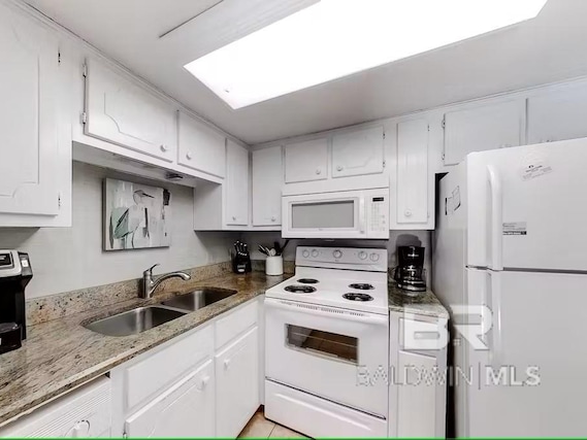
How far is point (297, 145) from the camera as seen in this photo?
208cm

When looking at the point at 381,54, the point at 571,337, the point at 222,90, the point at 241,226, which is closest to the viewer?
the point at 571,337

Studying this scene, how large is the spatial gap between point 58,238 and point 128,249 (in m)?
0.38

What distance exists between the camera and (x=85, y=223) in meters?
1.29

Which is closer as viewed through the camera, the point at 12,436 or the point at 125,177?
the point at 12,436

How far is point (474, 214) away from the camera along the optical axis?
110 cm

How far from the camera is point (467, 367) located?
3.65 feet

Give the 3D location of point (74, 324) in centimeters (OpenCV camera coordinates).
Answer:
(-104, 49, 107)

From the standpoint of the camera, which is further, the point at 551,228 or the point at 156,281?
the point at 156,281

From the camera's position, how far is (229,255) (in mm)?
2506

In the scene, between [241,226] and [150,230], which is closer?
[150,230]

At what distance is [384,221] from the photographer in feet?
5.60

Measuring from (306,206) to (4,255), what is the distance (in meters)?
1.63

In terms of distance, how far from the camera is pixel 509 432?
3.34ft

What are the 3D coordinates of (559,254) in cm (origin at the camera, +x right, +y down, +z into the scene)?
(100, 13, 98)

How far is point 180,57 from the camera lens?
3.65 ft

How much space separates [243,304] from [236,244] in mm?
970

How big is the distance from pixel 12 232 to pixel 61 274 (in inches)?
11.2

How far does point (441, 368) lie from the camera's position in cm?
127

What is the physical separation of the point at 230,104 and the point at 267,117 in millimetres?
314

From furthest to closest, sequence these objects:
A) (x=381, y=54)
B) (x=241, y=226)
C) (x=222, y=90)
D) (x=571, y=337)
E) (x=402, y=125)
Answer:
1. (x=241, y=226)
2. (x=402, y=125)
3. (x=222, y=90)
4. (x=381, y=54)
5. (x=571, y=337)

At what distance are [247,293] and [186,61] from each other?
1375mm

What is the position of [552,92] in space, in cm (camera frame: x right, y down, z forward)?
(144, -72, 144)
